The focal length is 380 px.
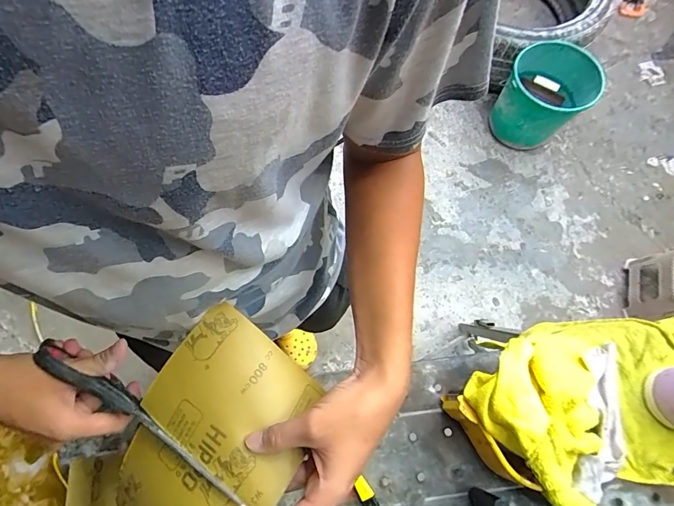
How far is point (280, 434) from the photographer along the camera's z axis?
0.934ft

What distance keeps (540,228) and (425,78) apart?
51.44 inches

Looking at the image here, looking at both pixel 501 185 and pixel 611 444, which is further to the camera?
pixel 501 185

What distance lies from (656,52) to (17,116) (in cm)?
203.3

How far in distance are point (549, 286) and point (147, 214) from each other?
4.593 ft

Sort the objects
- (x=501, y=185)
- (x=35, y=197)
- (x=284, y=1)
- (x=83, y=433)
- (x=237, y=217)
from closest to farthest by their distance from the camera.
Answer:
(x=284, y=1) < (x=35, y=197) < (x=237, y=217) < (x=83, y=433) < (x=501, y=185)

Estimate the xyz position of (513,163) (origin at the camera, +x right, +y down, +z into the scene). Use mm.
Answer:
(625, -320, 1422)

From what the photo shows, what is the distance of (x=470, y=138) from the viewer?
57.10 inches

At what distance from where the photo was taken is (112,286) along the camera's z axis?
260 millimetres

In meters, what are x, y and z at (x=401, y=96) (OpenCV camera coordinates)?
(0.041, -0.102, 0.252)

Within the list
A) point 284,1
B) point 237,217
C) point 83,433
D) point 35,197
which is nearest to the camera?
point 284,1

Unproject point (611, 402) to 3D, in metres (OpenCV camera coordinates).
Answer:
(0.386, 0.212, 0.573)

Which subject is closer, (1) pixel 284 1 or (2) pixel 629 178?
(1) pixel 284 1

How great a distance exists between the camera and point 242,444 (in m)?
0.299

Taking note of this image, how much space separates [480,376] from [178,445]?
37.8 centimetres

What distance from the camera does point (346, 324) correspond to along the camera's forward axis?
1.263m

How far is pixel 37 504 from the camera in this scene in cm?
49.5

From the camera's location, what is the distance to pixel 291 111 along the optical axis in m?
0.188

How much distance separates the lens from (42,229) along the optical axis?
203 mm

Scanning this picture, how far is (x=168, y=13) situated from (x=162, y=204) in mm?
97

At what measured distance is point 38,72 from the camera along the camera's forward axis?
133mm

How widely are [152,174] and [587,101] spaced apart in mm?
1472
